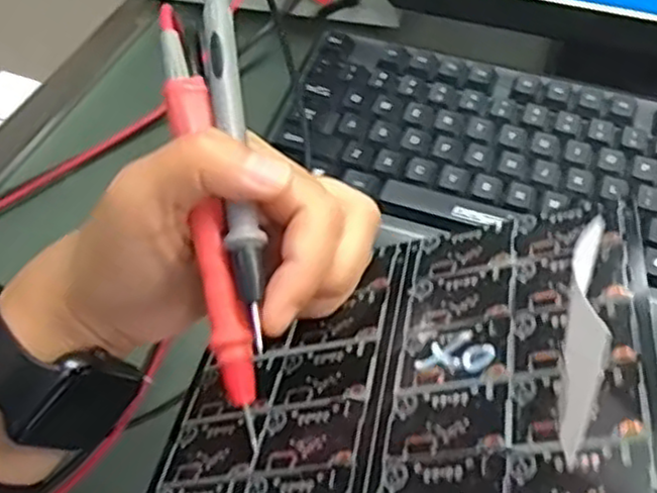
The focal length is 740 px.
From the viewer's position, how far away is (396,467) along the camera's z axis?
214 millimetres

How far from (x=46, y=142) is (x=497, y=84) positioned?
0.939ft

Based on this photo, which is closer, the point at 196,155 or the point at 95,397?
the point at 196,155

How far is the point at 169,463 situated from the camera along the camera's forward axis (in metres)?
0.26

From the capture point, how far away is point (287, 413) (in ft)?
0.82

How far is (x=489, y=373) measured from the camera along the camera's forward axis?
221 millimetres

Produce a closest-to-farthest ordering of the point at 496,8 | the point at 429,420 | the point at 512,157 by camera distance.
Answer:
the point at 429,420 → the point at 512,157 → the point at 496,8

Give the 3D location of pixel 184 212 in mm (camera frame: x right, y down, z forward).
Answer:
(-47, -11, 246)

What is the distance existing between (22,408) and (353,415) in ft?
0.39

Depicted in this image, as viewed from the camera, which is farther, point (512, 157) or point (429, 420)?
point (512, 157)

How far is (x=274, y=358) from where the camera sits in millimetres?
272

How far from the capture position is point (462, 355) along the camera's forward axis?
23.1 cm

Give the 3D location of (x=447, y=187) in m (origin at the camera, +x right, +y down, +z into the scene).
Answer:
(0.066, -0.033, 0.402)

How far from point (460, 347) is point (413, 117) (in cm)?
22.4

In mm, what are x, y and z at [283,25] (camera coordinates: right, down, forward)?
(-30, -148, 497)

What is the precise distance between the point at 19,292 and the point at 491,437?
0.18 meters

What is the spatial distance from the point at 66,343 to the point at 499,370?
15.5 centimetres

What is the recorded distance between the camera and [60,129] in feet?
1.61

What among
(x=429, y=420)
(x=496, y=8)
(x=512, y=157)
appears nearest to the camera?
(x=429, y=420)

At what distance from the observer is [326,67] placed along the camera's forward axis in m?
0.46

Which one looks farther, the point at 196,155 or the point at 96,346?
the point at 96,346

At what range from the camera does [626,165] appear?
0.40 meters
